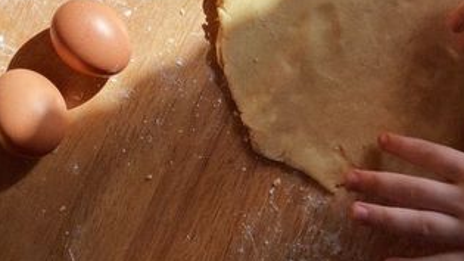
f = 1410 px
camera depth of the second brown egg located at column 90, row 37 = 86.2 cm
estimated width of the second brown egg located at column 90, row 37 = 4.4 cm
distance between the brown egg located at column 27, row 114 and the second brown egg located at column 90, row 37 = 6.0 cm
